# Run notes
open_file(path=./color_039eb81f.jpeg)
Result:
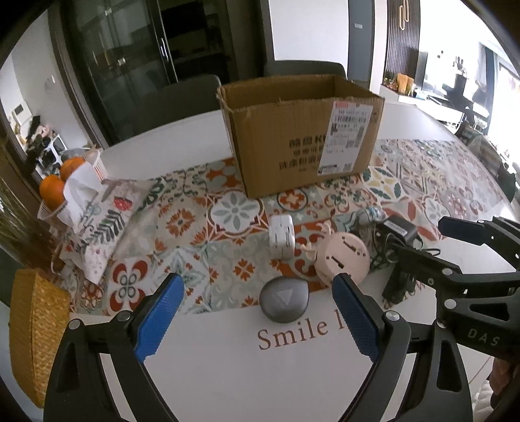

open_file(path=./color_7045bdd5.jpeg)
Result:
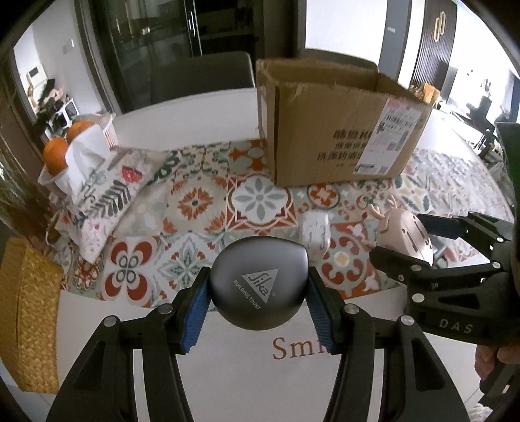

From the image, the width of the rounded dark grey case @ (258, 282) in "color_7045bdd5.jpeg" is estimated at 5 cm.
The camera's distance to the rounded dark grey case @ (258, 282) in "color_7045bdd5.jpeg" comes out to 10 cm.
